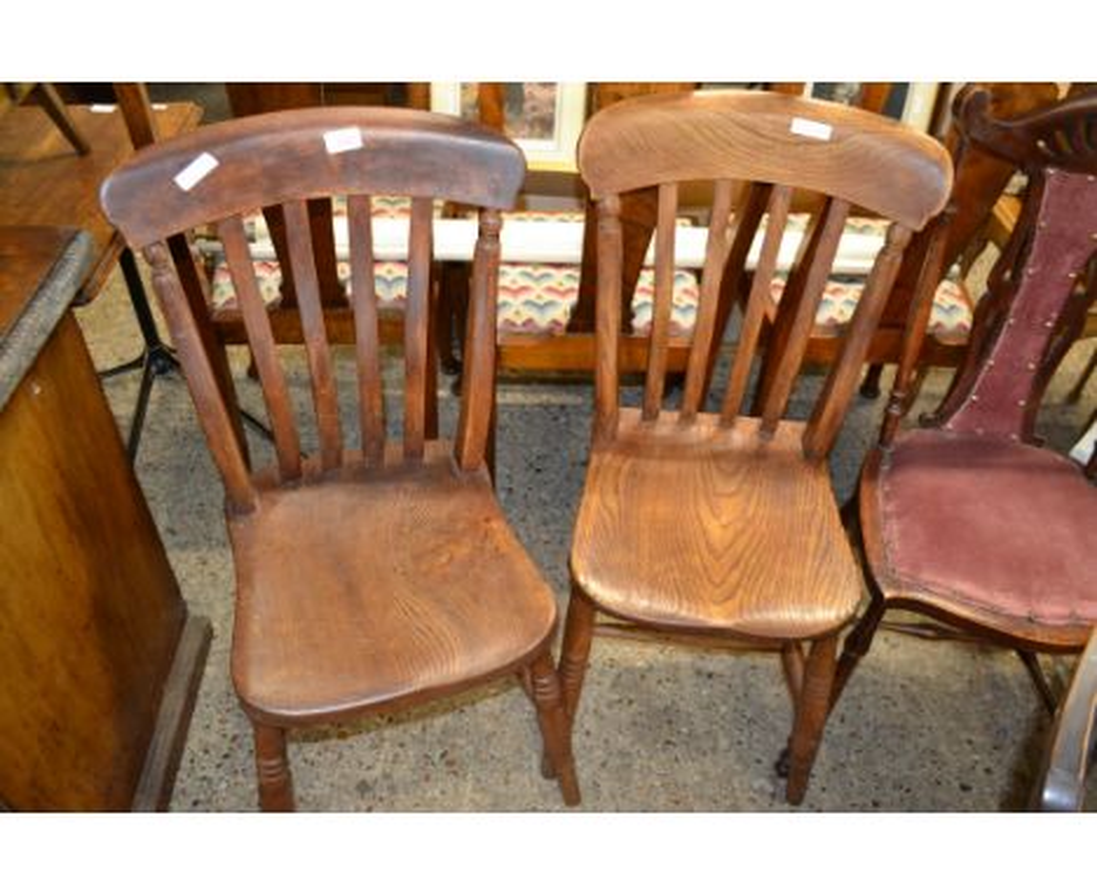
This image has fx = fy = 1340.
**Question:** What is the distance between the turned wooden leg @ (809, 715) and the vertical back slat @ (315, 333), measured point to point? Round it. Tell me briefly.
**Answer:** My estimate is 0.8 meters.

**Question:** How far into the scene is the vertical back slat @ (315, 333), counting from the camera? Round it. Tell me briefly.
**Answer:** I'd estimate 1.5 meters.

